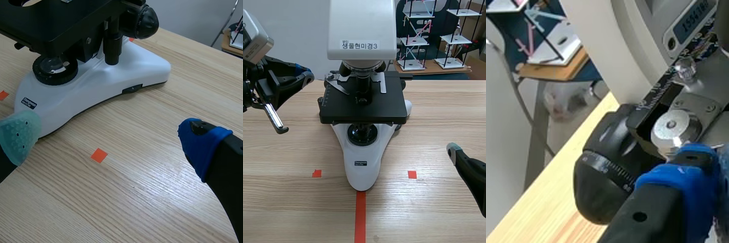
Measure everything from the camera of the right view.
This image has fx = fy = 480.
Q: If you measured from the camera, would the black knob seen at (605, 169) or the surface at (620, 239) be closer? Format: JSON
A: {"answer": "surface at (620, 239)"}
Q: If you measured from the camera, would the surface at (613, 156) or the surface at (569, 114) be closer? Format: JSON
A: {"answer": "surface at (613, 156)"}
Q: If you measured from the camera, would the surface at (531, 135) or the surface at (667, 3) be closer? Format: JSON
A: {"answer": "surface at (667, 3)"}
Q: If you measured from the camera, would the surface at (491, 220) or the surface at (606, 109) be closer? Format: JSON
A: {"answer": "surface at (606, 109)"}
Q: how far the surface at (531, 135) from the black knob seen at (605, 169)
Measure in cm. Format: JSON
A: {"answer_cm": 133.2}
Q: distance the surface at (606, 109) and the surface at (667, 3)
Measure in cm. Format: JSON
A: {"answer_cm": 31.3}
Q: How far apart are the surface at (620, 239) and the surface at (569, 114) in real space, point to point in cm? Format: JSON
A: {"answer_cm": 149.6}
